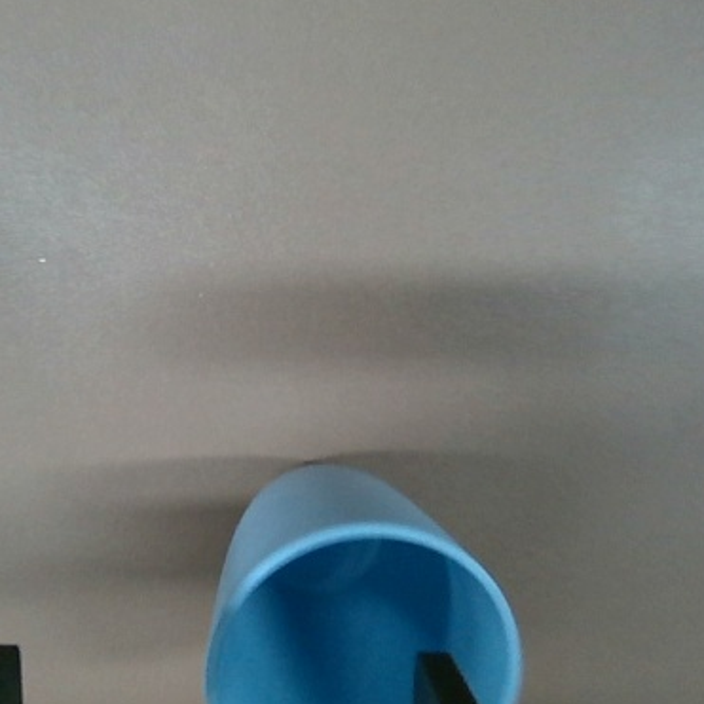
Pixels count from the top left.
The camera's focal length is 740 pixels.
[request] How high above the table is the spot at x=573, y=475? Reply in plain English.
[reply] Measured up from the table, the spot at x=573, y=475 is at 0mm.
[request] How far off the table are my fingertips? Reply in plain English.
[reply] The fingertips are 121mm off the table.
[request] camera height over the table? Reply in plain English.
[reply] The lens's height over the table is 270mm.
